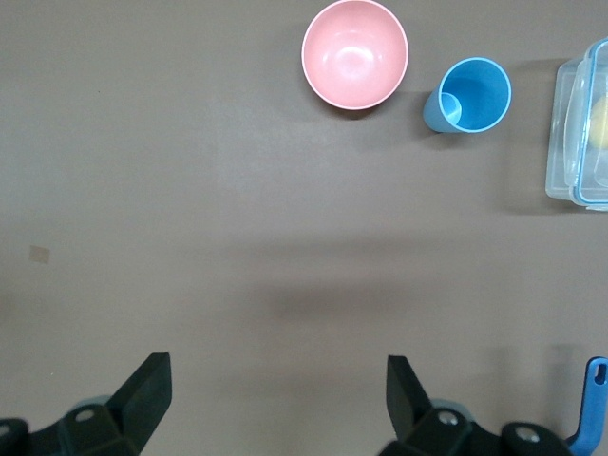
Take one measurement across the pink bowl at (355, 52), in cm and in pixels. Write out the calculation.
Physical size ≈ 13.4 cm
Edges: (302, 55), (408, 55)
Size in the image = 408 - 302 = 106 px
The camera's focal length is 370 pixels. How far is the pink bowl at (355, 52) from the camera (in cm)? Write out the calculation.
Depth = focal length × physical size / size in the image = 370 × 13.4 / 106 = 46.8 cm
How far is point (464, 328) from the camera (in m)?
0.562
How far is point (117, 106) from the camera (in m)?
0.529
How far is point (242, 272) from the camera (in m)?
0.556
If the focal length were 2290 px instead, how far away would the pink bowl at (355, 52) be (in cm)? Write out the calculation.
Depth = focal length × physical size / size in the image = 2290 × 13.4 / 106 = 289.5 cm
